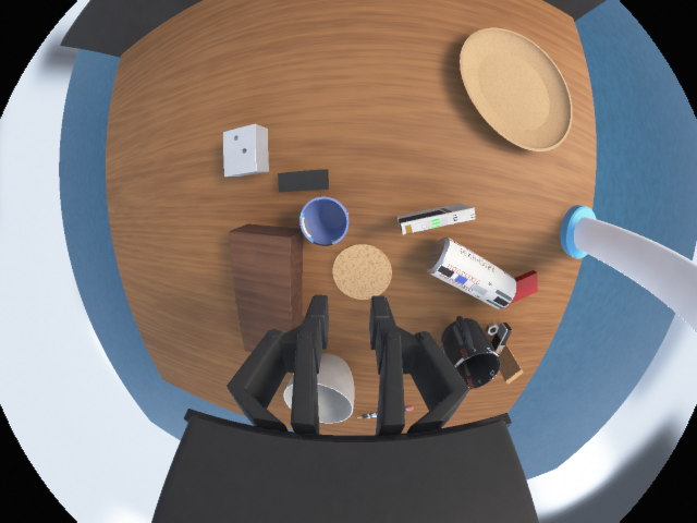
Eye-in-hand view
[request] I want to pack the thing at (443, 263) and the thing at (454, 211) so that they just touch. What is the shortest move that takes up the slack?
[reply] 1 inch.
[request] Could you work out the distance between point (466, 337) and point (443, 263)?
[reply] 4 inches.
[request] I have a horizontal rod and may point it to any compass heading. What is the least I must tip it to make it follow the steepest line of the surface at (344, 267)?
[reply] 0 deg.
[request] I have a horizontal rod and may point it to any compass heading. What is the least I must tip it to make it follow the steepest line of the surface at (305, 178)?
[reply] 0 deg.
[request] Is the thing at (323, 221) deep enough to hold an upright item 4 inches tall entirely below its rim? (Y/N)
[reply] N.
